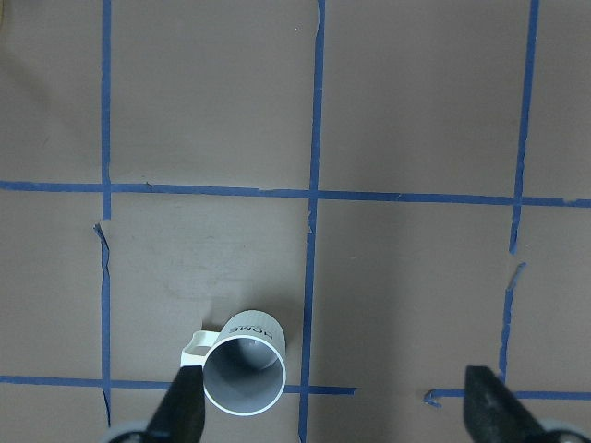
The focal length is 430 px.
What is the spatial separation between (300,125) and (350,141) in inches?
2.33

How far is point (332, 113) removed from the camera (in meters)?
0.483

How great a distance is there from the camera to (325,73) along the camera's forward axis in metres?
0.476

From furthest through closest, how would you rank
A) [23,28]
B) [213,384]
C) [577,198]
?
1. [577,198]
2. [23,28]
3. [213,384]

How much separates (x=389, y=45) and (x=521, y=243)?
275 mm

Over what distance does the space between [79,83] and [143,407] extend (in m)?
0.383

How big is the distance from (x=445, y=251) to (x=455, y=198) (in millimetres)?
63

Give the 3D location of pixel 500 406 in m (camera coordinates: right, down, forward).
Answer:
(0.052, 0.049, 0.114)

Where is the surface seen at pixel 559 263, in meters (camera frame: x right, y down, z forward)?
(0.305, 0.050, 0.514)

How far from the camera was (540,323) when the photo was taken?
0.525m

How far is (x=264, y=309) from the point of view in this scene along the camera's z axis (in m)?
0.512

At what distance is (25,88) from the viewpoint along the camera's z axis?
47.3 centimetres

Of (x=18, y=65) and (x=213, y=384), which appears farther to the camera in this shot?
(x=18, y=65)

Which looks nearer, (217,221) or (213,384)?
(213,384)

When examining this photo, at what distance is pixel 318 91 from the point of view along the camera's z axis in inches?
18.85

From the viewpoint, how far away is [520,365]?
52.9 cm

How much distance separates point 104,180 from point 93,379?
24.0 cm

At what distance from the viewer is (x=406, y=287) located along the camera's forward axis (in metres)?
0.514

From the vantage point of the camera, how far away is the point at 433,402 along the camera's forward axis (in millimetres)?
527

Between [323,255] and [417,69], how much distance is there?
0.233 meters

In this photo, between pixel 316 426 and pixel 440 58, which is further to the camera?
pixel 316 426

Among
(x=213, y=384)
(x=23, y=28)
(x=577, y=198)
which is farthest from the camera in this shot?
(x=577, y=198)

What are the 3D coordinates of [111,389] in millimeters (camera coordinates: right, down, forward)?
(-230, 202, 517)
